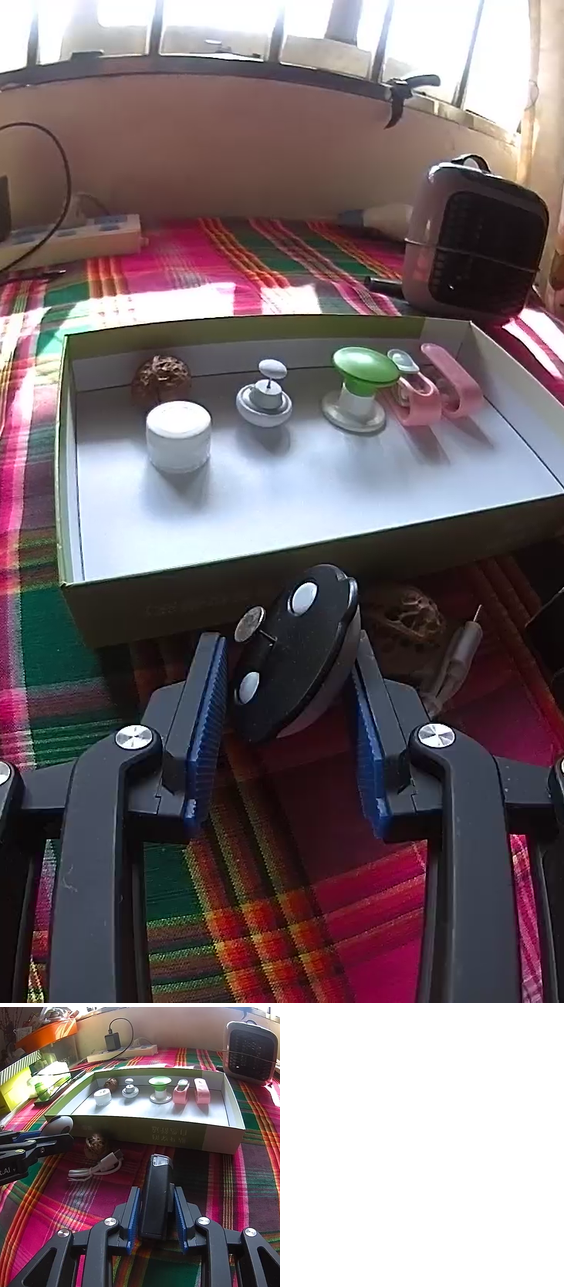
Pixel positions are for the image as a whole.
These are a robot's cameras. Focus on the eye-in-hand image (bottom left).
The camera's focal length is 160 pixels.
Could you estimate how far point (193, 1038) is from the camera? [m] 0.459 meters
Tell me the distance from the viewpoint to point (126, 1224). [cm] 7.7 centimeters
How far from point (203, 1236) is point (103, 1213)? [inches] 3.5 inches
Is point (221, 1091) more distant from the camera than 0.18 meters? yes
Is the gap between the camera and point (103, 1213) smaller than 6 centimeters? no
